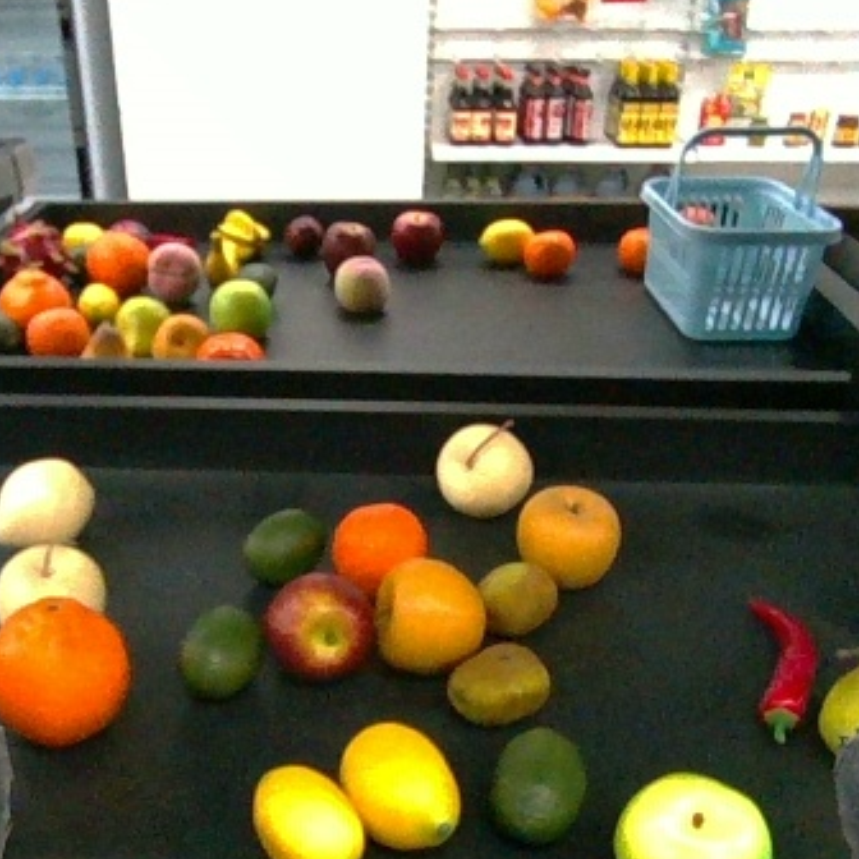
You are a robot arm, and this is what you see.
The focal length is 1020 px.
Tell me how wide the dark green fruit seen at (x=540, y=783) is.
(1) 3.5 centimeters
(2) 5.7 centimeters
2

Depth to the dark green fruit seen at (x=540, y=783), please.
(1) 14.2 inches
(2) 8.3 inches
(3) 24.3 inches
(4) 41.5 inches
3

